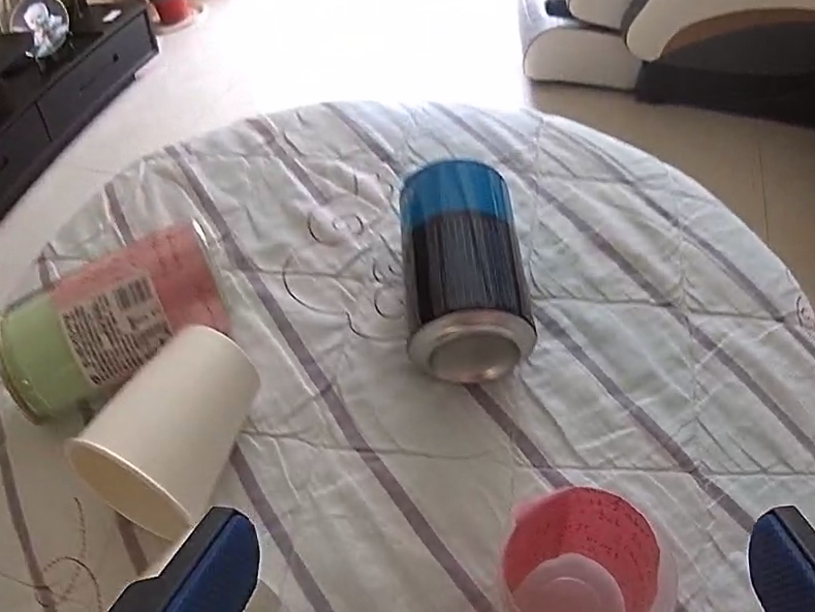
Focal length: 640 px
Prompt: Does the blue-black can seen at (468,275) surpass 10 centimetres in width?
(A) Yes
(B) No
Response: B

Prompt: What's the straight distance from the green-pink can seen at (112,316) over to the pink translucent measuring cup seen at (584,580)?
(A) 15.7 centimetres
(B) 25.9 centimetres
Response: B

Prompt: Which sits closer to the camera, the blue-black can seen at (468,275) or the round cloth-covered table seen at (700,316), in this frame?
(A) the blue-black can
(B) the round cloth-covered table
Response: A

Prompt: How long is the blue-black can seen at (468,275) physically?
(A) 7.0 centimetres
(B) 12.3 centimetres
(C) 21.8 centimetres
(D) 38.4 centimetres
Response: B

